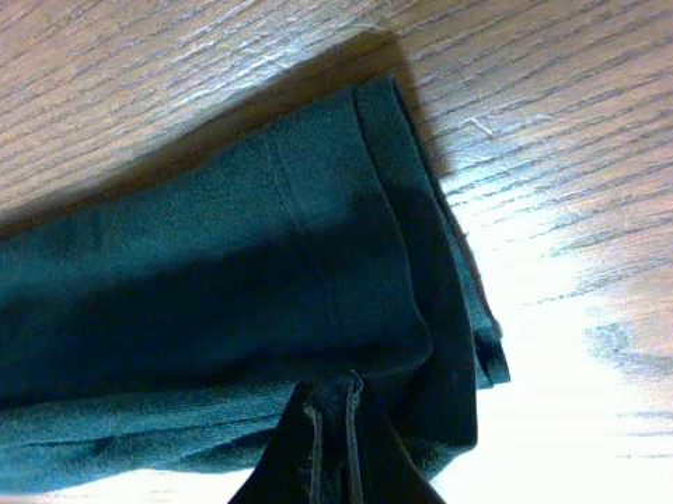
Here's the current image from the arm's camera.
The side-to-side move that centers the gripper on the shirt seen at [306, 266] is 8 mm to the left.
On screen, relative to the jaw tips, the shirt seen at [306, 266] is higher.
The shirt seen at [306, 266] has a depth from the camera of 139 mm.
